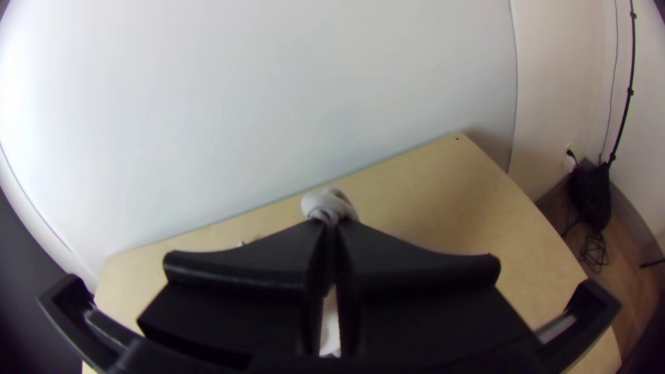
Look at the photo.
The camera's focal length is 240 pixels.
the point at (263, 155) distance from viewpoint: 18 in
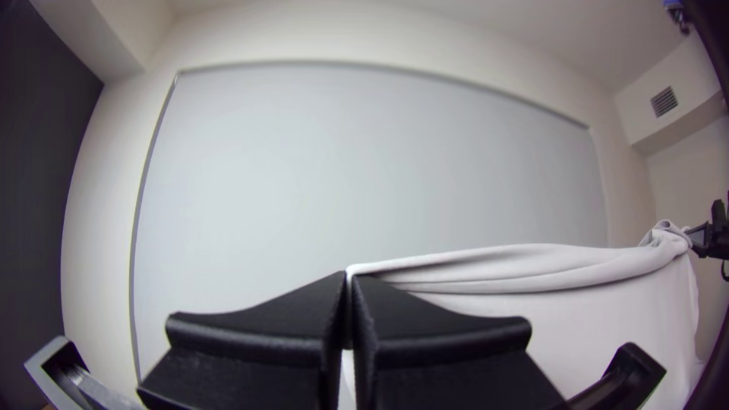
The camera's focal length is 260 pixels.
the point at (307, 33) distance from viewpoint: 33 in
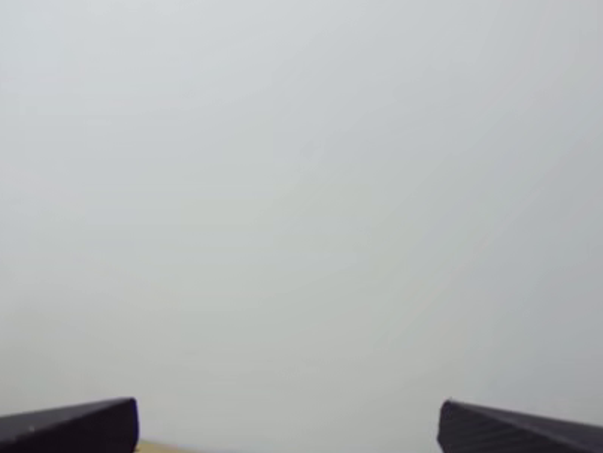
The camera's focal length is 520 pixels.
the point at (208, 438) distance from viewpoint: 25 in
